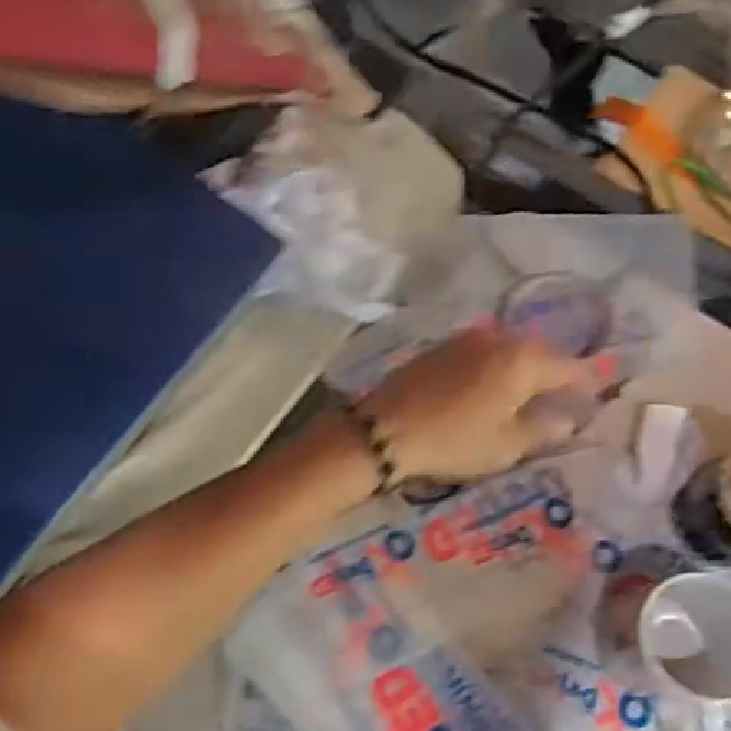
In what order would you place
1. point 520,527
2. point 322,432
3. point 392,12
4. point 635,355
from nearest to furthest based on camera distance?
1. point 322,432
2. point 520,527
3. point 635,355
4. point 392,12

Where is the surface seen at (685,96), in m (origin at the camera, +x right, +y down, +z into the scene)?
(0.278, -0.235, 0.800)

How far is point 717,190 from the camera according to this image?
0.788m

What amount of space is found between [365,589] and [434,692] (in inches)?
3.46

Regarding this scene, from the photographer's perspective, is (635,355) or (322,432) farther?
(635,355)

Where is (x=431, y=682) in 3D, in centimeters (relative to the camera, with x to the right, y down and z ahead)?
(4.6, 23.2, 59.6)

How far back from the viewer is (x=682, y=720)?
0.583 m

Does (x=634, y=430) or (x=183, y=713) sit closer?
(x=183, y=713)

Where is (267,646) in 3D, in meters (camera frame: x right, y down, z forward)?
(-0.074, 0.212, 0.598)

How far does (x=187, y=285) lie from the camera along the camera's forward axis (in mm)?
606

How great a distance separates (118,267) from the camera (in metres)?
0.592

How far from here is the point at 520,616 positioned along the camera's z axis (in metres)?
0.632

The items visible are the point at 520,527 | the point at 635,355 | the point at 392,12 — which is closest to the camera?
the point at 520,527

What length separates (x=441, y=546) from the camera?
64.3 cm

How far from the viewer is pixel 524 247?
732 mm

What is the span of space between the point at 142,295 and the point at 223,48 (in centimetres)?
25.5

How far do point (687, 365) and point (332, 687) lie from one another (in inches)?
15.37

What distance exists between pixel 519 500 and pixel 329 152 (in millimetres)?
347

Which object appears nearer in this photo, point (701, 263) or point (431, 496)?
point (431, 496)

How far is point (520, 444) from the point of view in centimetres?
47.1

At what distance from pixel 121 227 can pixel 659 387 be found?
449 millimetres

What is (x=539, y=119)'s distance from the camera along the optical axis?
2.562ft

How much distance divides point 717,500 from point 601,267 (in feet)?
0.722
